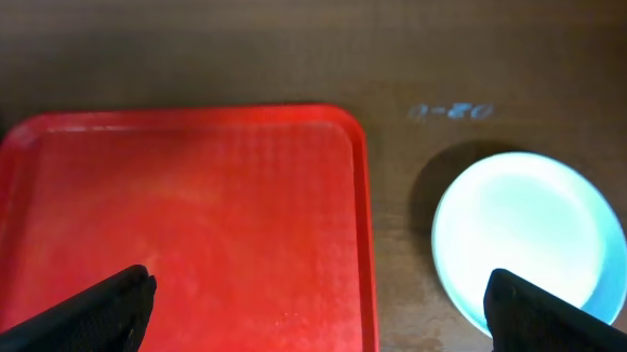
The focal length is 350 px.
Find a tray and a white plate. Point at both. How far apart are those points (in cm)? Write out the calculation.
Tray: at (210, 194), depth ~ 38.6 cm
White plate: at (525, 221), depth ~ 36.4 cm
Gap in the image plane ~ 33.7 cm
Depth gap = 38.6 - 36.4 = 2.2 cm
Total distance = sqrt(gap in the image plane**2 + depth gap**2) = sqrt(33.7**2 + 2.2**2) = 33.8 cm
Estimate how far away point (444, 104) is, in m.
0.42
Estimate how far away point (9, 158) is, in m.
0.40
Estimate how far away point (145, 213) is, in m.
0.38
